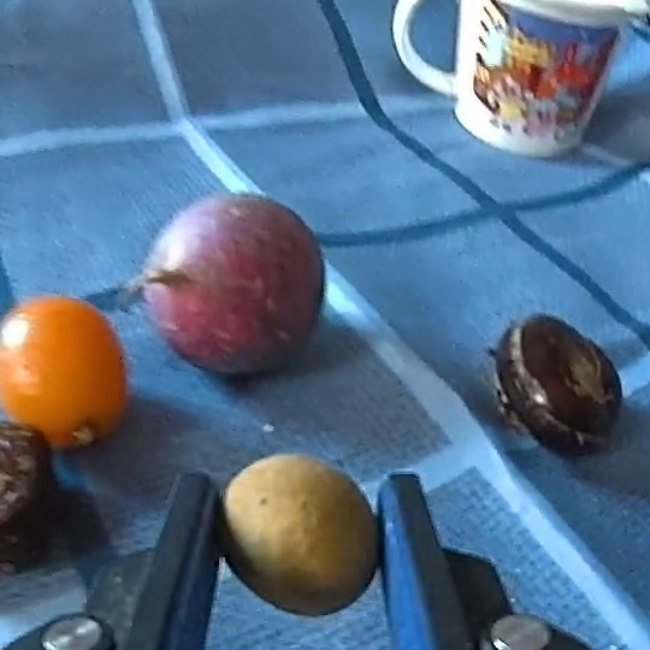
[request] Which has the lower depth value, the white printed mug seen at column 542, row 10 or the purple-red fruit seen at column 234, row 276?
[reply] The purple-red fruit sits closer.
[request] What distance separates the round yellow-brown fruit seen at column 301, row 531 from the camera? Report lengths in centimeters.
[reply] The depth is 10.6 centimeters.
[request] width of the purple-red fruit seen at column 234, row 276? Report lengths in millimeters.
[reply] Just about 49 millimeters.
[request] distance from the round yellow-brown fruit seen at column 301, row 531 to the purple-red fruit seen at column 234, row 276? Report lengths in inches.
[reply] Looks like 3.7 inches.
